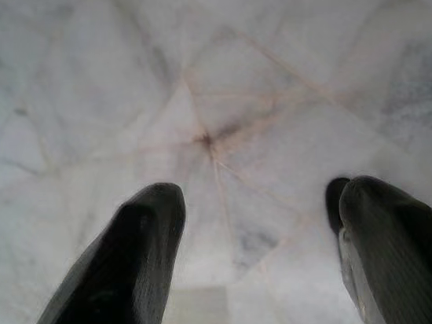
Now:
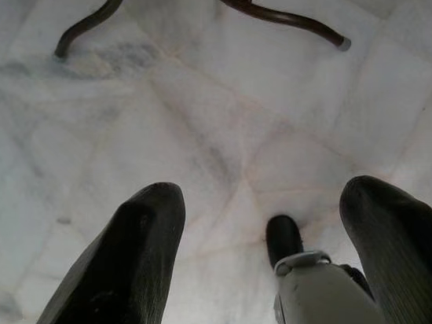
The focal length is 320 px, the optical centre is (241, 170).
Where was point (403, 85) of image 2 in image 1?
out of view
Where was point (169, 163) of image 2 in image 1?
[116, 62]
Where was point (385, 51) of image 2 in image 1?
out of view
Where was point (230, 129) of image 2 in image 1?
[174, 31]
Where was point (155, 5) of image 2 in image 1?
out of view
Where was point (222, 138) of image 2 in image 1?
[166, 39]
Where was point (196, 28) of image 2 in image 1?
out of view
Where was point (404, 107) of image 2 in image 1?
[348, 18]
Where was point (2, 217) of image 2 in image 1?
out of view
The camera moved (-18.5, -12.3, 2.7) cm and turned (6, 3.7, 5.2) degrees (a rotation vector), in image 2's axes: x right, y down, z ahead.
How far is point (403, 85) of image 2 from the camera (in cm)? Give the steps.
In image 1: out of view, so can't triangulate
Estimated depth ≈ 64.7 cm
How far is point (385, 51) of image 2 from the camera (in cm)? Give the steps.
In image 1: out of view, so can't triangulate
Estimated depth ≈ 65.3 cm
